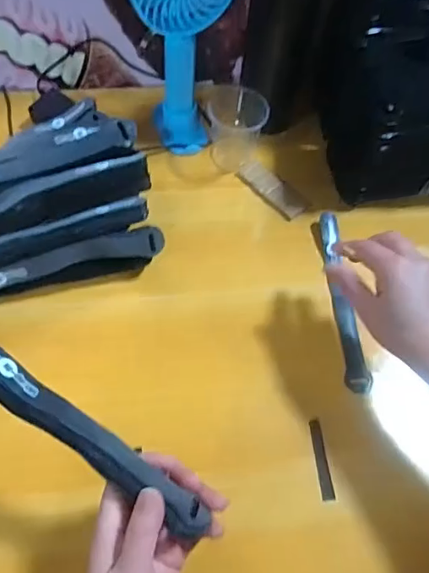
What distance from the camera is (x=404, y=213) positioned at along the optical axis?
64.6 cm

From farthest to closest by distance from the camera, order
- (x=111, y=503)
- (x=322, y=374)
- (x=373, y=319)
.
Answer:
(x=322, y=374) → (x=373, y=319) → (x=111, y=503)

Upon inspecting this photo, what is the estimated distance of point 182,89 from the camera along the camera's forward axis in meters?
0.565

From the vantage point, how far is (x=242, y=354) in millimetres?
469

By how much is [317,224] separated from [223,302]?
0.147 meters

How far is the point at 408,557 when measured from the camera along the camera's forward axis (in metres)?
0.387

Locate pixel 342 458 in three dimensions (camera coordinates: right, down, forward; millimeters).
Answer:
(116, 159, 417)

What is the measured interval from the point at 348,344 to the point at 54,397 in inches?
11.81

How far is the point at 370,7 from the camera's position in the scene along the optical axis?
1.748 feet

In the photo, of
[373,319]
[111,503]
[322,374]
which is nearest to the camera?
[111,503]

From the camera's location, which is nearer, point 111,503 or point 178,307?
point 111,503

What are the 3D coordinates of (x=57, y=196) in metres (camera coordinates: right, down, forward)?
(-0.151, -0.080, 0.469)

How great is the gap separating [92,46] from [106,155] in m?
0.242

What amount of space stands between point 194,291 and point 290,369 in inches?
4.93

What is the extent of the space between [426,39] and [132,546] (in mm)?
565

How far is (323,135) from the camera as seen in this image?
2.032ft

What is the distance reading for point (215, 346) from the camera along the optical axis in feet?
1.566

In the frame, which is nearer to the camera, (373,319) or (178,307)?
(373,319)

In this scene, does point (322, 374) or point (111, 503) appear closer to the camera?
point (111, 503)

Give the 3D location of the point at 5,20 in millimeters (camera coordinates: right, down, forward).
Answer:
(-244, -300, 599)

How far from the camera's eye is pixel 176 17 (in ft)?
1.661

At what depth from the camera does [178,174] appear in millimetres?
586

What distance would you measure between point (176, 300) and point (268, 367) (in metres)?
0.117
